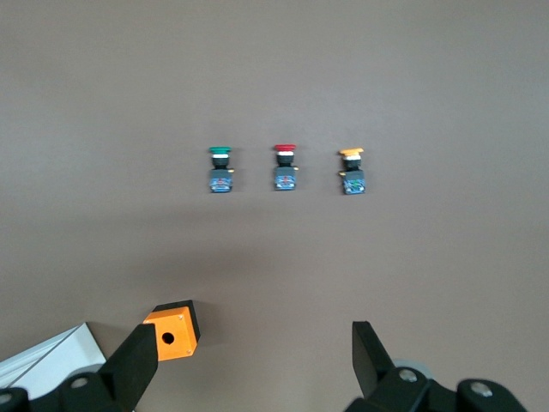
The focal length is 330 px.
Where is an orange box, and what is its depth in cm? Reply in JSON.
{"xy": [174, 319], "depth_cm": 57.0}
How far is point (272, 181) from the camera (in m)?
0.597
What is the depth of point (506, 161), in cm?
58.8
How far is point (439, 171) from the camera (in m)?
0.592
